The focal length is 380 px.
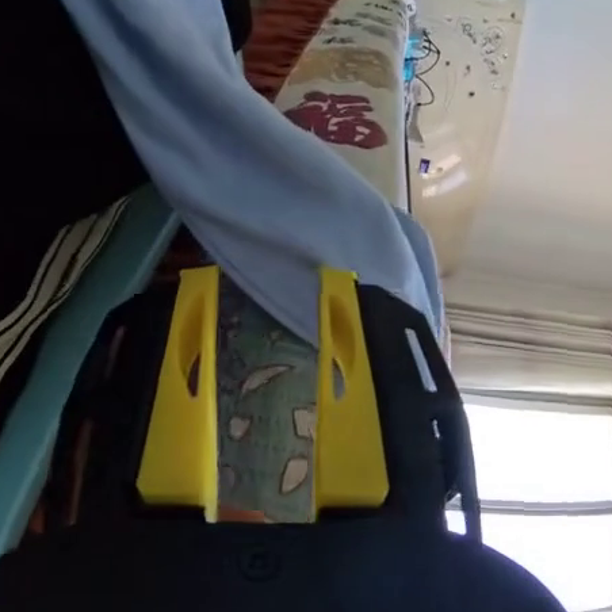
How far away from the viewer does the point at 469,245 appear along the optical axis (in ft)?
8.77

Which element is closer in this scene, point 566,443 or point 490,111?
point 490,111

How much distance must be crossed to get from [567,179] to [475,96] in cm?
86.7

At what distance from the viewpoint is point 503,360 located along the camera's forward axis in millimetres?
2405

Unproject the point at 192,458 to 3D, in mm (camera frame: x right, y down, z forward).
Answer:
(-21, 30, 68)

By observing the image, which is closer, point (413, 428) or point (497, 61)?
point (413, 428)

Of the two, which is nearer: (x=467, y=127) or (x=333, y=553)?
(x=333, y=553)

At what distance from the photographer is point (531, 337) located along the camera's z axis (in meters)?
2.45

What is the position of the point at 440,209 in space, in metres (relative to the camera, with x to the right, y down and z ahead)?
(0.915, -0.632, 2.421)

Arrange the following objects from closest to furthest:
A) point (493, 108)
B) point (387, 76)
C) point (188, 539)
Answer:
point (188, 539), point (387, 76), point (493, 108)

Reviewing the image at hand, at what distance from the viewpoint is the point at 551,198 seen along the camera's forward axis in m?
2.16

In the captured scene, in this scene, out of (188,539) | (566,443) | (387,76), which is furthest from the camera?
(566,443)

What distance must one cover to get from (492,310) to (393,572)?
2.88 m

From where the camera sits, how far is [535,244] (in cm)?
248.1

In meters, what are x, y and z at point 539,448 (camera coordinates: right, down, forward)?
(1.644, 1.027, 2.323)

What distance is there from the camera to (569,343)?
94.11 inches

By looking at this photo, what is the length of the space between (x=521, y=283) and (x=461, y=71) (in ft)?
5.77

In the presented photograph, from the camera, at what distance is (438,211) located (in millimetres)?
2444

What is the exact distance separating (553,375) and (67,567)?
113.76 inches

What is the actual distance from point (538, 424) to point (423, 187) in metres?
1.86

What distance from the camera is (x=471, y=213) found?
7.910ft

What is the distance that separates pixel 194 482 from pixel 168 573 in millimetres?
20

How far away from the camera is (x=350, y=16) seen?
742 millimetres
